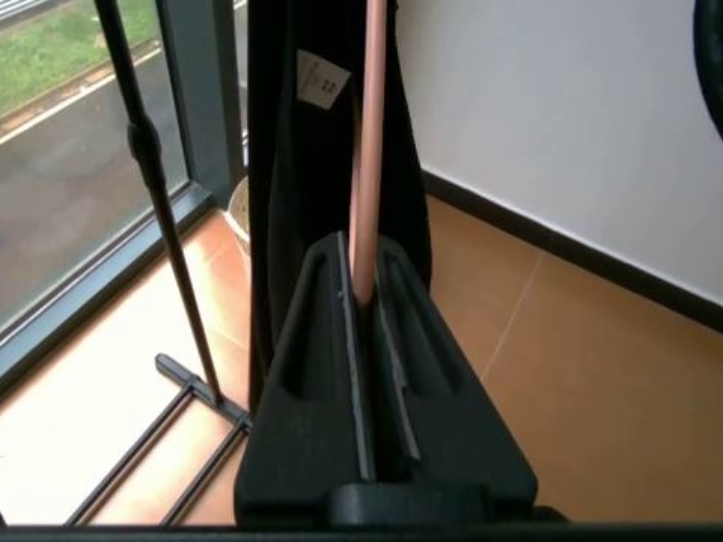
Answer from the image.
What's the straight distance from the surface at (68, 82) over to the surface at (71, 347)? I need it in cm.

The distance is about 67.8 centimeters.

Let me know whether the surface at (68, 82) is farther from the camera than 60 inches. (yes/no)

no

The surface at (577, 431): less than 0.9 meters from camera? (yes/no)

no

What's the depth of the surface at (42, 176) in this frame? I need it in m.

Looks like 1.122 meters.

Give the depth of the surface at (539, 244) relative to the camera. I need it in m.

Estimated at 1.623 meters.

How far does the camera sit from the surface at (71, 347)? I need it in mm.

Around 1262 millimeters.

